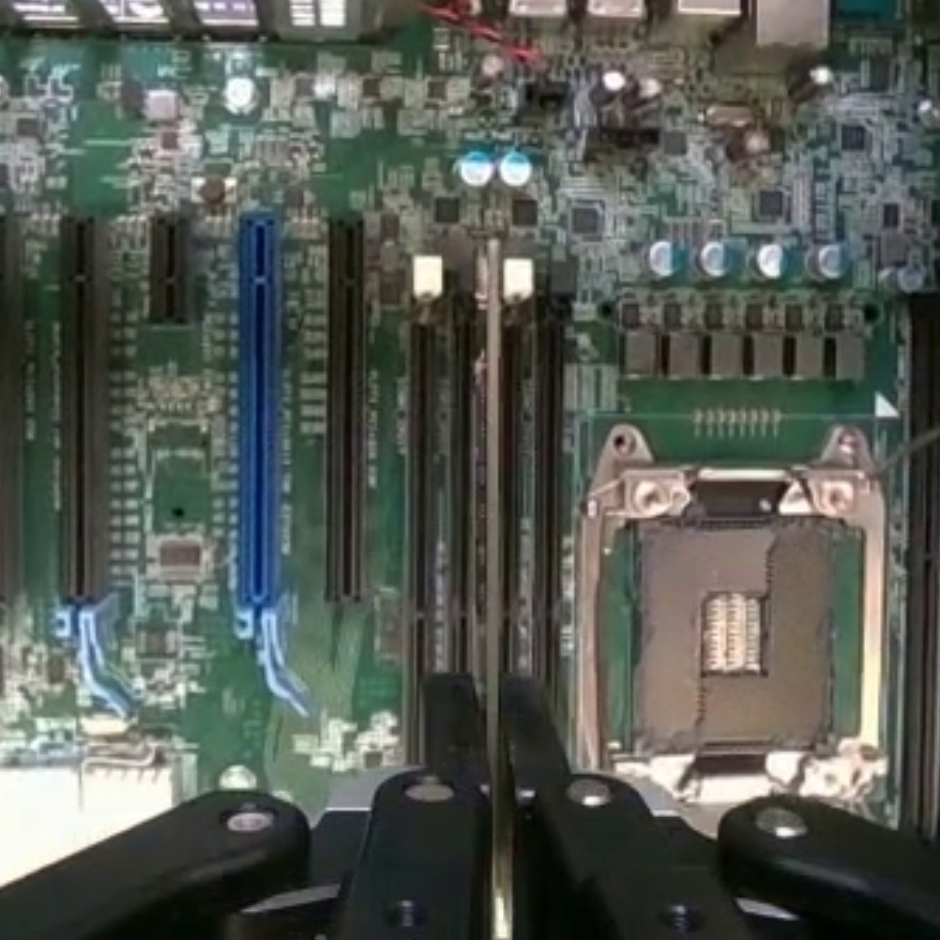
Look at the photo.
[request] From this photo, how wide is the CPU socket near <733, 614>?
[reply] 0.077m.
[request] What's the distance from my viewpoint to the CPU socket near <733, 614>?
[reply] 0.271m.
